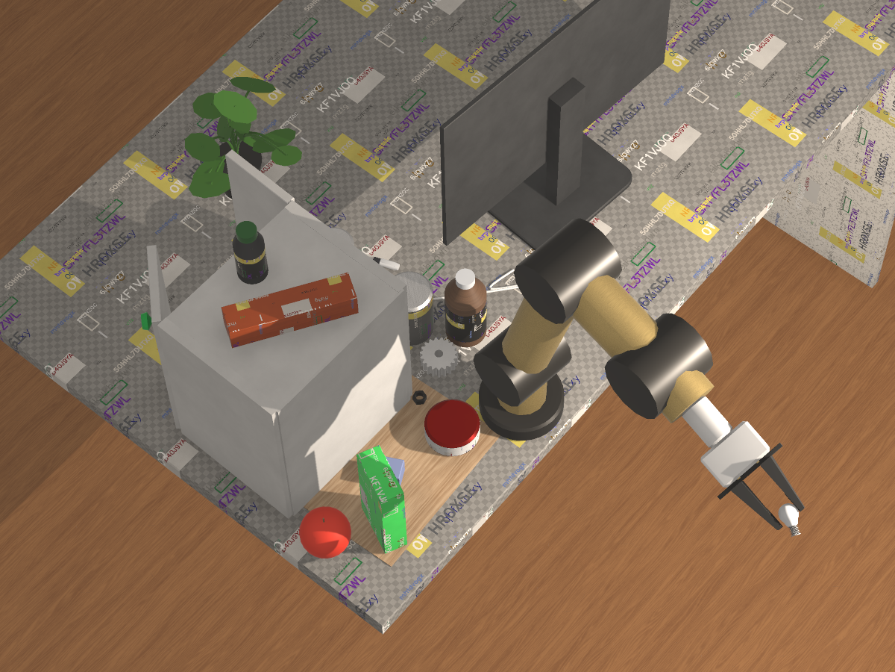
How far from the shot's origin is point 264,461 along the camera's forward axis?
11.533ft

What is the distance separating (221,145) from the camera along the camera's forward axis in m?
3.89

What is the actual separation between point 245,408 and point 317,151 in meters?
0.70

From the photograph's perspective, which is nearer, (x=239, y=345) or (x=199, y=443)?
(x=239, y=345)

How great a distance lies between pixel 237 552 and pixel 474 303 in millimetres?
1073

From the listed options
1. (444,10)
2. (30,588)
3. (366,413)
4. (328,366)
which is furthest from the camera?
(30,588)

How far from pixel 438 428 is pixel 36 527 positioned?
121.7cm

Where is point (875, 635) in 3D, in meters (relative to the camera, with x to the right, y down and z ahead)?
(0.791, 0.553, 4.442)

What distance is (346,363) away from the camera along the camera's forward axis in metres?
3.44

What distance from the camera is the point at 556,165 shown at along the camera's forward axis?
3.81m

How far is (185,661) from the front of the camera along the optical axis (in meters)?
4.43

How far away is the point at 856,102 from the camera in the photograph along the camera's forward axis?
13.157 feet

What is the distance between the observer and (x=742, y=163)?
395.0 cm

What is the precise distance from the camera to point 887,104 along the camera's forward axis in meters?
4.36

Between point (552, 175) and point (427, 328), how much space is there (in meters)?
0.33

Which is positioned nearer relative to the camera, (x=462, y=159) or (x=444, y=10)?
(x=462, y=159)

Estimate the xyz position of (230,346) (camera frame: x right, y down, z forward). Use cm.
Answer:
(-30.7, 1.5, 340.9)
